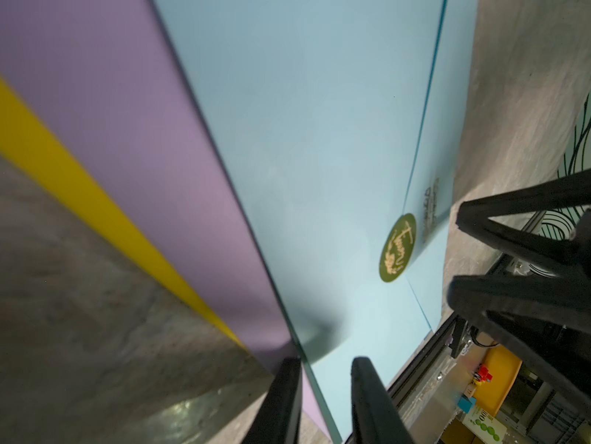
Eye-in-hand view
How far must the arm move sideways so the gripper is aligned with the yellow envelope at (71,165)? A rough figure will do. Around 4 centimetres to the left.
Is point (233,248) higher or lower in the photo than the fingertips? Point (233,248) is higher in the photo.
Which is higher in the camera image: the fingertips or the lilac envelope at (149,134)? In the camera image, the lilac envelope at (149,134) appears higher than the fingertips.
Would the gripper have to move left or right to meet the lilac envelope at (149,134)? The answer is left.
